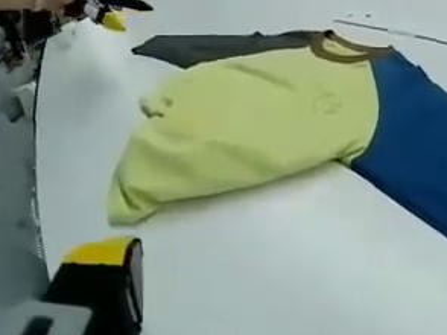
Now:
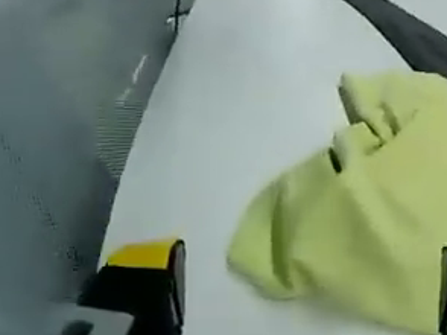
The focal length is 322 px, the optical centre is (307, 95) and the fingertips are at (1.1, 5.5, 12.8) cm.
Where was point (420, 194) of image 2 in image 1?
[190, 124]
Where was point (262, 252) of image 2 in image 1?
[120, 202]
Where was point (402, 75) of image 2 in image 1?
[175, 76]
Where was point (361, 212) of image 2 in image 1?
[151, 145]
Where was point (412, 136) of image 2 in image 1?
[181, 101]
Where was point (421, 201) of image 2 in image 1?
[191, 126]
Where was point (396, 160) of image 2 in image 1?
[172, 117]
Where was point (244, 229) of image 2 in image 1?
[110, 201]
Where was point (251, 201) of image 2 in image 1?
[109, 186]
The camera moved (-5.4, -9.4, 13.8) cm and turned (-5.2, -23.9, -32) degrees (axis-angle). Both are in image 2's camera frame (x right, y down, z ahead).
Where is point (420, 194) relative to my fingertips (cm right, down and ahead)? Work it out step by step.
In image 1: (190, 124)
Lens distortion: too large to triangulate
Depth ≈ 19.1 cm
Right of the camera ≈ 7.3 cm
Down from the camera ≈ 6.3 cm
Offset = (right, down, depth) - fingertips = (7.3, 6.3, 19.1) - (1.1, 5.5, 12.8) = (6.2, 0.8, 6.3) cm
Between the fingers? no
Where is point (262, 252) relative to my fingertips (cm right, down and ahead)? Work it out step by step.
In image 1: (120, 202)
Lens distortion: too large to triangulate
Depth ≈ 16.9 cm
Right of the camera ≈ -2.6 cm
Down from the camera ≈ 9.0 cm
Offset = (right, down, depth) - fingertips = (-2.6, 9.0, 16.9) - (1.1, 5.5, 12.8) = (-3.7, 3.5, 4.1) cm
Between the fingers? no
